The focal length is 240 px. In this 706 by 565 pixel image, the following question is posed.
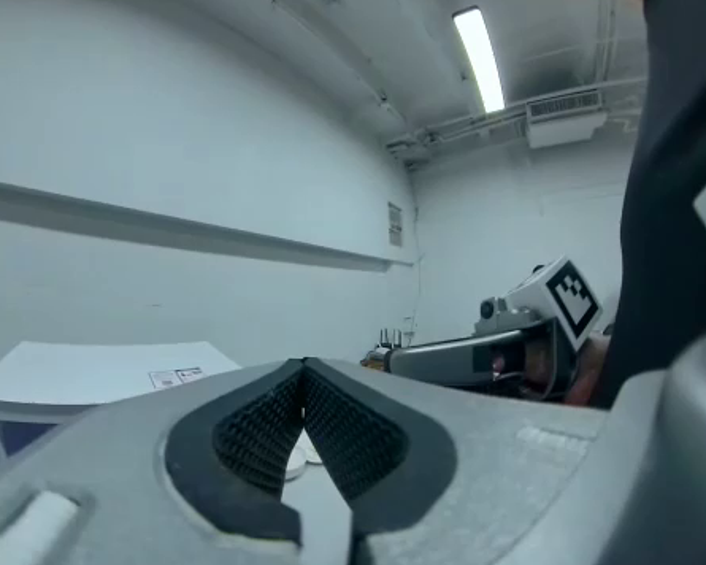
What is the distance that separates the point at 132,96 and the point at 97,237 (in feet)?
2.692

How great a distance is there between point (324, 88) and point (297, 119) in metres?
0.680

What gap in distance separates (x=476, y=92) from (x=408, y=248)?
2183 millimetres

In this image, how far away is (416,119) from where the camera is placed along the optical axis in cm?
283.0

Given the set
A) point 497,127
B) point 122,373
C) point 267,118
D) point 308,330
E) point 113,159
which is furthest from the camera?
point 497,127

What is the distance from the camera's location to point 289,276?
1892mm

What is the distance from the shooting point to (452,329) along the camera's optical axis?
343.7 cm

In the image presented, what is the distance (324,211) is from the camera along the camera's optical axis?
2.026 meters

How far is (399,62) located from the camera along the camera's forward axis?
1864 mm

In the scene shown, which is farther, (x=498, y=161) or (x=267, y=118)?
(x=498, y=161)

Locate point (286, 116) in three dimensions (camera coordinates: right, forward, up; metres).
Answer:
(-0.505, 1.612, 1.353)

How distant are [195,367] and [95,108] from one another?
1420mm

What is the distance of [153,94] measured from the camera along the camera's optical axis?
79.0 centimetres

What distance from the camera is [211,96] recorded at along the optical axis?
1086 millimetres

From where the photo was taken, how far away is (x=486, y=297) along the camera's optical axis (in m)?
3.215

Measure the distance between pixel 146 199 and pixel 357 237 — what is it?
1.910 metres

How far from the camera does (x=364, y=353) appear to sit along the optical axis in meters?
2.839

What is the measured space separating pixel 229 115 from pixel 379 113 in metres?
1.890

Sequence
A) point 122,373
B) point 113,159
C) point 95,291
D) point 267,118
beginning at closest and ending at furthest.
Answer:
point 122,373
point 113,159
point 95,291
point 267,118

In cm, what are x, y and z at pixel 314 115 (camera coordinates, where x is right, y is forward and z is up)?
(-30.7, 188.9, 156.3)

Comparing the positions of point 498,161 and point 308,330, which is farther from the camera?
point 498,161

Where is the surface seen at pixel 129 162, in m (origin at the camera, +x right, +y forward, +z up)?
(-1.119, 0.786, 0.580)

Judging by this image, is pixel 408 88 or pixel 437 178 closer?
pixel 408 88
